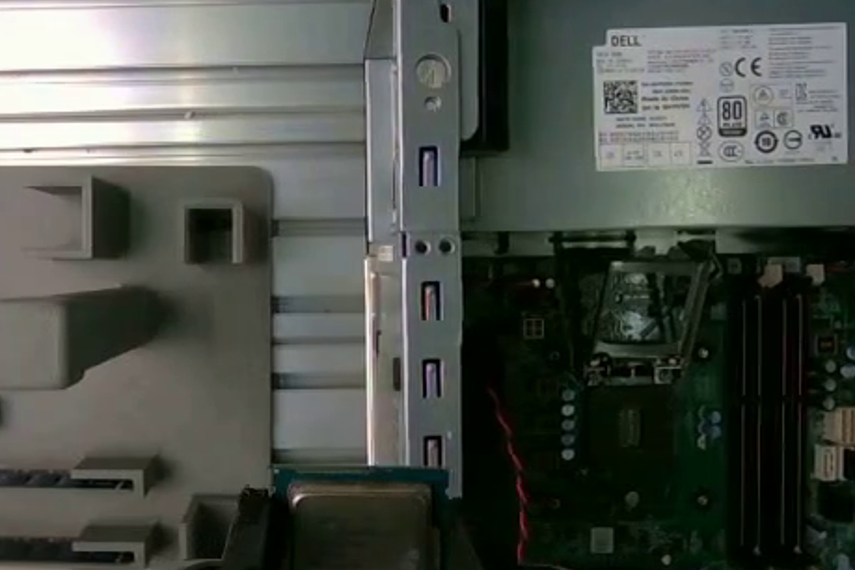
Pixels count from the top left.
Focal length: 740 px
From the image, the width of the white label seen at (688, 97) is estimated at 1.7 inches.
The physical length of the white label seen at (688, 97) comes to roughly 3.0 inches.
The camera sees the white label seen at (688, 97) at a depth of 8.8 inches.
